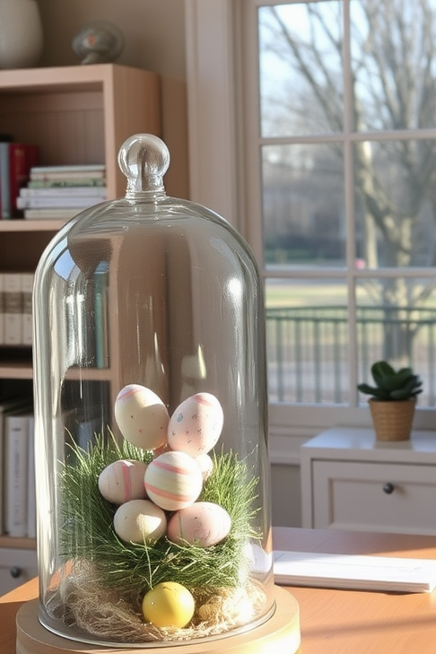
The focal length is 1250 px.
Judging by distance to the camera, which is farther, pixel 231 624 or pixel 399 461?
pixel 399 461

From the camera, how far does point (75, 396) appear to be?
162cm

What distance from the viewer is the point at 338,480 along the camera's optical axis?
130 inches

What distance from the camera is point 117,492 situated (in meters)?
1.46

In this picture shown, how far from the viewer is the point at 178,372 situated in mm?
1576

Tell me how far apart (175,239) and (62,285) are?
0.16 metres

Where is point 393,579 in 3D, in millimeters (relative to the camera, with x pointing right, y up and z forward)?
(245, -353, 1753)

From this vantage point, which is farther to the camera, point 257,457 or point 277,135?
point 277,135

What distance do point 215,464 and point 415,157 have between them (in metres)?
2.18

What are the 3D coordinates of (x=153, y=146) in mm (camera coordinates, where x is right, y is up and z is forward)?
(-83, 233, 1613)

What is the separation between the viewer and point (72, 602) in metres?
1.50

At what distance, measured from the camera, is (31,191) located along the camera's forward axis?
3.43m

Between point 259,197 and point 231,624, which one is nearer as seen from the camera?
point 231,624

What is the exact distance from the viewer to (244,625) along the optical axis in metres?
1.48

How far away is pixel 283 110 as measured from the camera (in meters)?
3.63

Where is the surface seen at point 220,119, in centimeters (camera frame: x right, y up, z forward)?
(1, 59, 358)

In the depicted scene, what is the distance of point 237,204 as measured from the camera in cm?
362

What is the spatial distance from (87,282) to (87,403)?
16 cm

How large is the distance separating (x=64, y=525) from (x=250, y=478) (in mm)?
245

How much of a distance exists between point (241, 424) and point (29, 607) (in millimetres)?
367

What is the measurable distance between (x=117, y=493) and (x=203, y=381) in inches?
8.2
